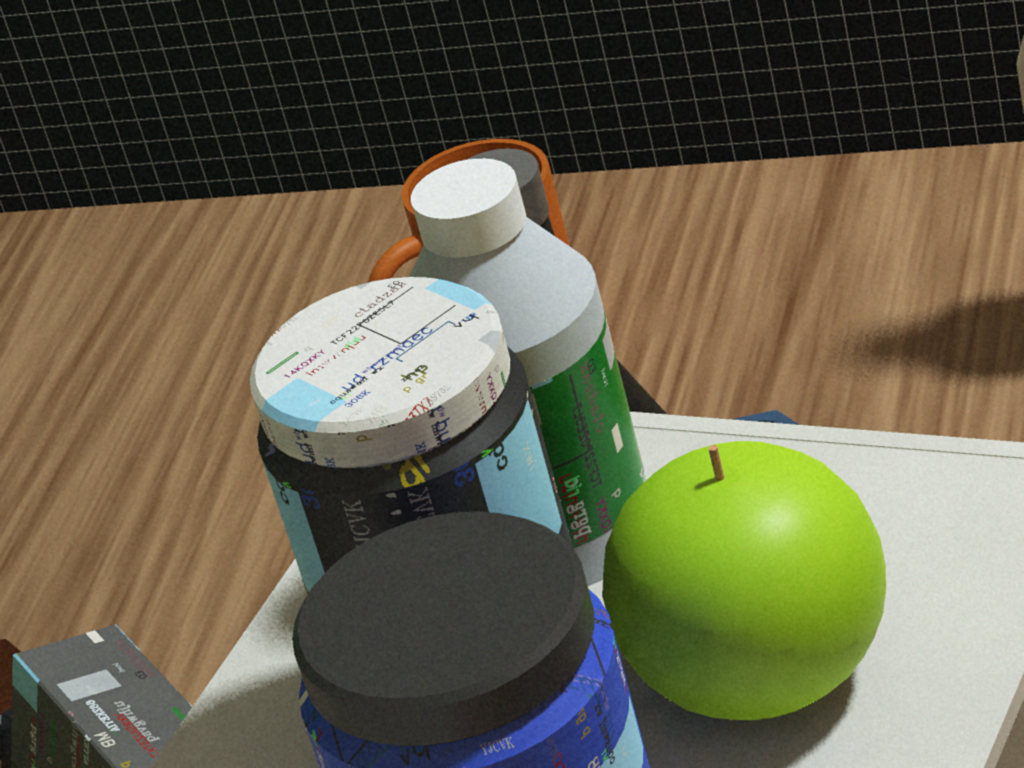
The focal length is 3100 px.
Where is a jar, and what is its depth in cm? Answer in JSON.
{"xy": [463, 653], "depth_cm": 71.8}
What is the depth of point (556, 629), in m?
0.718
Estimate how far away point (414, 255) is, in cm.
141.4
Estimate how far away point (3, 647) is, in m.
1.156
